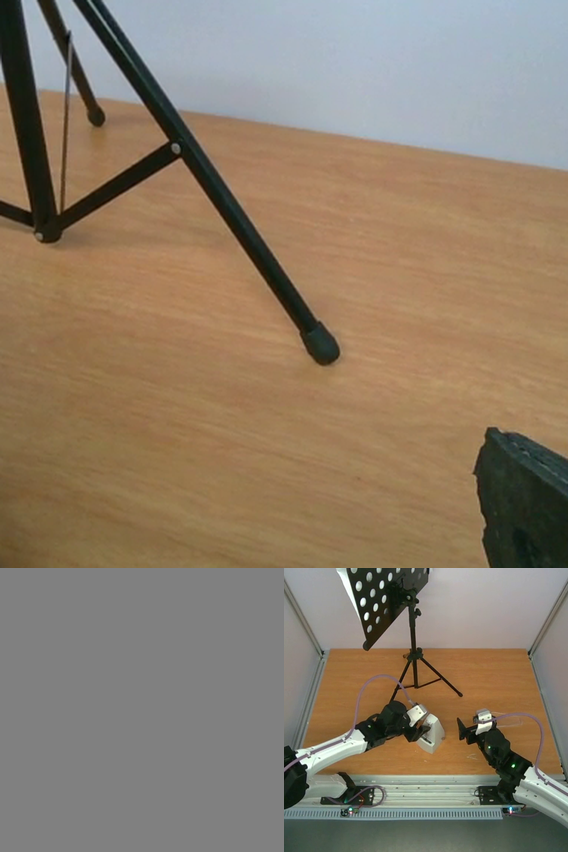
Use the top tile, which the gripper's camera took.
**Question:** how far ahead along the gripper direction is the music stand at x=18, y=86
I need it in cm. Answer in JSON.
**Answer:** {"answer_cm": 30.0}

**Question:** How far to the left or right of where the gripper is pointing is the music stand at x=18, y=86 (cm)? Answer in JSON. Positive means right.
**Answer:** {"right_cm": -11.9}

